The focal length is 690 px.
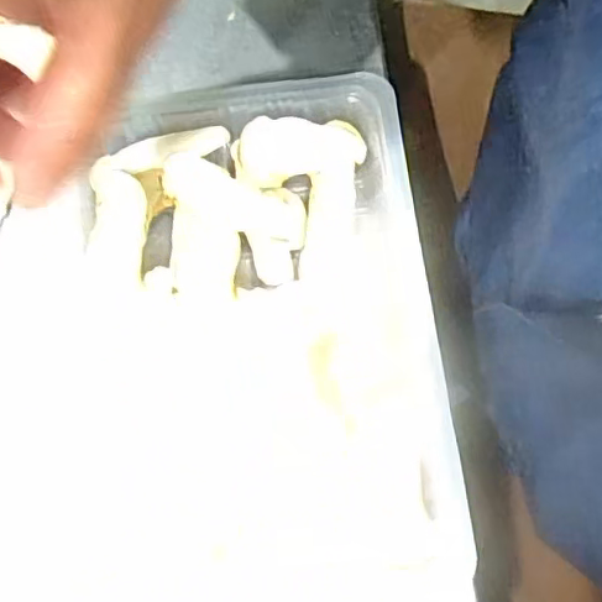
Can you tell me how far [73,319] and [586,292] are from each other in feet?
0.64

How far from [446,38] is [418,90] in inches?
1.45

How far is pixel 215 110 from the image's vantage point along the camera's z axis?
29.5 centimetres

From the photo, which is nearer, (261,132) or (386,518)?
(386,518)

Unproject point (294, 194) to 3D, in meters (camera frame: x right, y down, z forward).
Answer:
(-0.002, -0.044, 0.293)

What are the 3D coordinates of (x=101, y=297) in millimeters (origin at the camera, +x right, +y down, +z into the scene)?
(-81, -1, 284)

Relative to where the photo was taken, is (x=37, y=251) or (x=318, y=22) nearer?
(x=37, y=251)

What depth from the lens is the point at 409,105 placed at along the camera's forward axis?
406 millimetres

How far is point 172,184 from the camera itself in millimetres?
289

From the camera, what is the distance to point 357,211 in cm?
29.2

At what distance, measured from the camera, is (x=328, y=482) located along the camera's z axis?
268 mm

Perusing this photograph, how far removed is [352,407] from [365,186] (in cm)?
9.4

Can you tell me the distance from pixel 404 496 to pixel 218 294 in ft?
0.36

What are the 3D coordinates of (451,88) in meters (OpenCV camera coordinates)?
(0.088, -0.123, 0.409)

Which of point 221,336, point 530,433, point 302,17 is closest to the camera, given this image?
point 530,433

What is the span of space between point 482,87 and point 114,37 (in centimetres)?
27.8

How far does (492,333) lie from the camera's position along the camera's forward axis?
262 mm

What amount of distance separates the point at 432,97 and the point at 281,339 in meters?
0.20

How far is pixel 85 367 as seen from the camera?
28.2cm

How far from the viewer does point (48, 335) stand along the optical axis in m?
0.28

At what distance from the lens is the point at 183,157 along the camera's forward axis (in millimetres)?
292

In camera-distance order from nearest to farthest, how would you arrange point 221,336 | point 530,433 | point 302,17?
point 530,433 → point 221,336 → point 302,17

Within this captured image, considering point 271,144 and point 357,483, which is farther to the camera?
point 271,144
